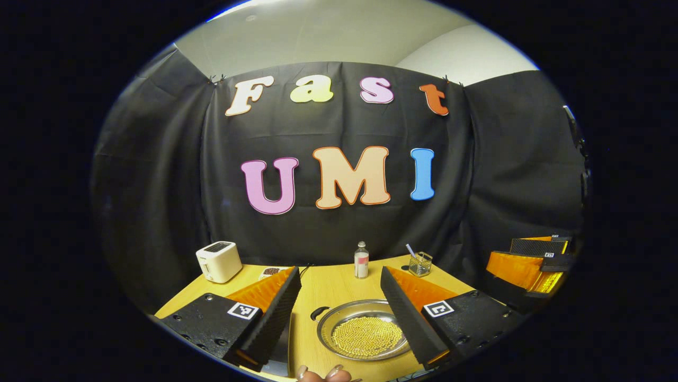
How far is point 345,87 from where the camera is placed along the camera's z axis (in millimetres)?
741

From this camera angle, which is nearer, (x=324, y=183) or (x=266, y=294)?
(x=266, y=294)

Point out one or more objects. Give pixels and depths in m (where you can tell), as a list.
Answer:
- white toaster (218, 261): 0.505 m
- straw (410, 250): 0.634 m
- dark handle (317, 313): 0.400 m
- shallow steel pot (364, 334)
- small bottle (361, 261): 0.615 m
- wooden table (328, 292): 0.532 m

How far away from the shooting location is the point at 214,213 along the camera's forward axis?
0.724 meters

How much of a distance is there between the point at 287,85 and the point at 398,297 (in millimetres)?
1046

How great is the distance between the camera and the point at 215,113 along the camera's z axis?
0.677 meters

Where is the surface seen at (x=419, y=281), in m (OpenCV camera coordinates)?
(0.064, 0.079, 0.109)

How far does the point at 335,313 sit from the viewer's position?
0.327 m

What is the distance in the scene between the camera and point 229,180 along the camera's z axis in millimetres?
737

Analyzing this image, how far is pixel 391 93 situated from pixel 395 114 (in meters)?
0.166

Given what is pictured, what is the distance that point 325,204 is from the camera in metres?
0.748

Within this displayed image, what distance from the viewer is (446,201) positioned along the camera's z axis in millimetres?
754

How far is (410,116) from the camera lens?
0.760m

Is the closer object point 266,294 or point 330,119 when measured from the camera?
point 266,294

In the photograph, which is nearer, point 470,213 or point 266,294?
point 266,294

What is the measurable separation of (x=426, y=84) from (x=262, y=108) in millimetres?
1011

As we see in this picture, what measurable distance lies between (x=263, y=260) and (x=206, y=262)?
34.0 centimetres

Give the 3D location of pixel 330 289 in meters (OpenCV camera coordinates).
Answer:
(-0.035, 0.405, 0.548)
